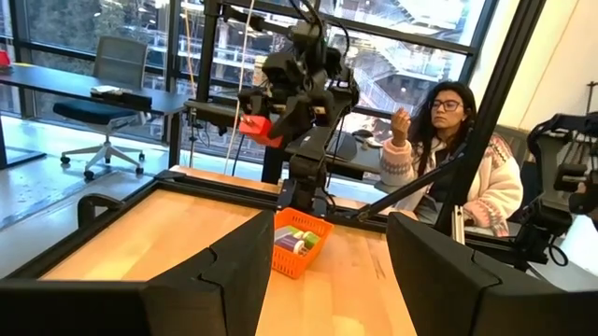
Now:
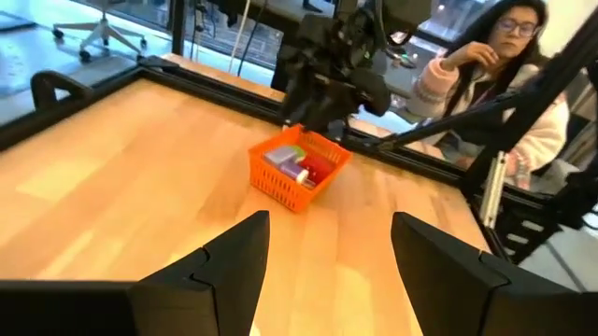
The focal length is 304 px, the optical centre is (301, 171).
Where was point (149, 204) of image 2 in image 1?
hidden
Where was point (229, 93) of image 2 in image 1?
[228, 191]
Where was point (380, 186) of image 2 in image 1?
[364, 249]
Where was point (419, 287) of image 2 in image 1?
on the gripper
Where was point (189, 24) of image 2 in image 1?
[183, 135]
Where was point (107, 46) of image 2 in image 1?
[109, 163]
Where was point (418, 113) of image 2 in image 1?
[392, 184]
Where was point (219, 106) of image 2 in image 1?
[221, 203]
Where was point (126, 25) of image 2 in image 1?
[126, 144]
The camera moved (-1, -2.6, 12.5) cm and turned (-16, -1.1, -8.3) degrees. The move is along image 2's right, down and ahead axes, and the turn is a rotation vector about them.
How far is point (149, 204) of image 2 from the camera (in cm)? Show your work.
In image 1: hidden, so can't triangulate
Depth by eye ≈ 36.6 cm
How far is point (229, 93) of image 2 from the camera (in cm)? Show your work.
In image 1: (228, 191)
Lens distortion: small
With the camera's turn undone = (228, 191) rotated by (16, 1.1, 8.3) degrees = (236, 95)
Disparity in x = 236 - 229 = 7 px, too small to triangulate
Depth by eye ≈ 65.2 cm
